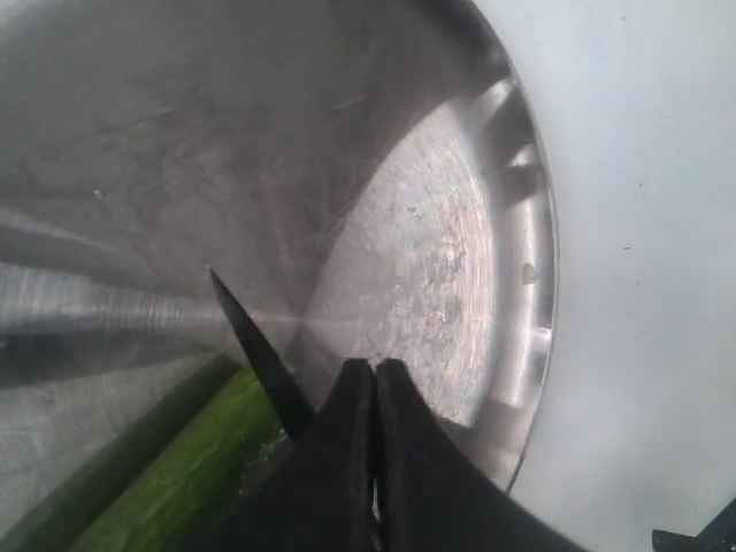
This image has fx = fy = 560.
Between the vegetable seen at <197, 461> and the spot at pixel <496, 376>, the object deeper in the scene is the spot at pixel <496, 376>.
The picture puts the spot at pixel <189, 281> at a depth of 165 mm.
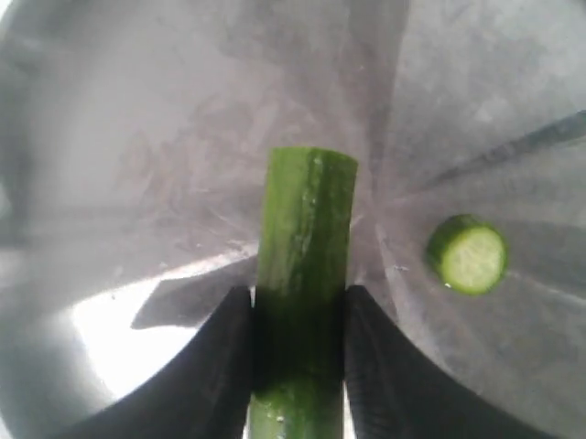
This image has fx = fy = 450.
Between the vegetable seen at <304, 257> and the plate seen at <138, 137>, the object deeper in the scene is the plate.
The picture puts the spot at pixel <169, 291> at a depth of 153 mm.
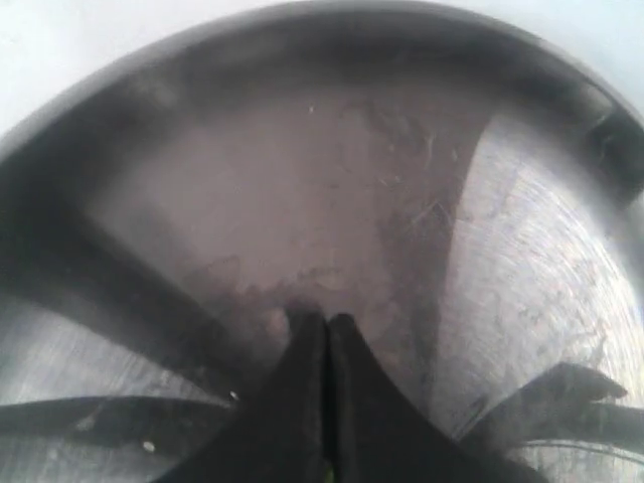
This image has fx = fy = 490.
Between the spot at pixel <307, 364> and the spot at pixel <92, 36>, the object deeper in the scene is the spot at pixel <92, 36>.
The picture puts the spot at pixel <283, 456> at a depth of 64 mm.
